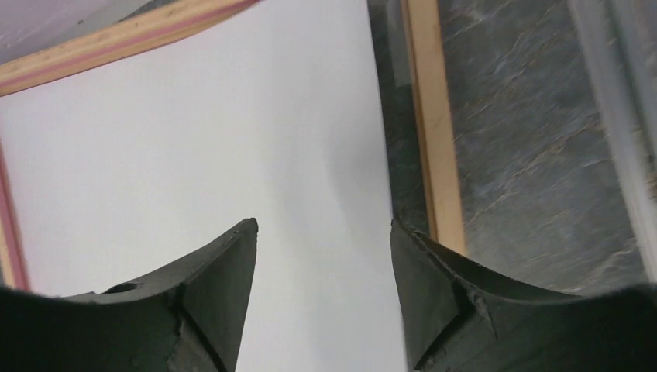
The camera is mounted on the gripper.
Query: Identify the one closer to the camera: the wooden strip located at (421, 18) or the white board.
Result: wooden strip
